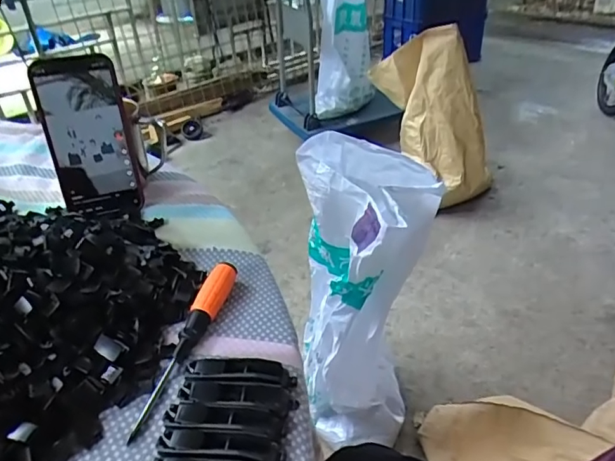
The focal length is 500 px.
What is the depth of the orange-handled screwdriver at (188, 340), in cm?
37.2
